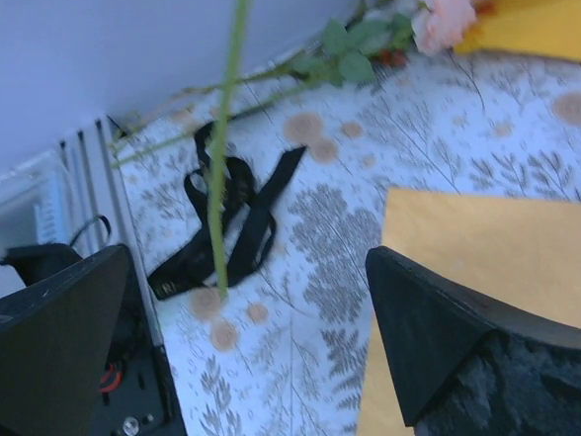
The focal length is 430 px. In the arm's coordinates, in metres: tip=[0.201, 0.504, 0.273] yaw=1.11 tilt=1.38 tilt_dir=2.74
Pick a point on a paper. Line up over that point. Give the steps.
Paper: pixel (562, 258)
Spot straight below the gripper: (340, 363)
Offset right in the image ~ 0.192 m
Offset up in the image ~ 0.073 m
Image right, in the arm's axes = (cos(yaw), sin(yaw)) = (cos(1.11), sin(1.11)) = (0.445, 0.896)
Image up, in the arm's axes = (-sin(yaw), cos(yaw)) = (-0.896, 0.445)
Move = offset right * image right + offset up * image up = 0.192 * (0.445, 0.896) + 0.073 * (-0.896, 0.445) = (0.020, 0.205) m
Target = tip + move = (0.201, 0.504) + (0.020, 0.205) = (0.221, 0.709) m
Distance to move = sqrt(0.020**2 + 0.205**2) = 0.206 m
Lined up before moving (within 0.02 m)? 0.206 >= 0.02, so no
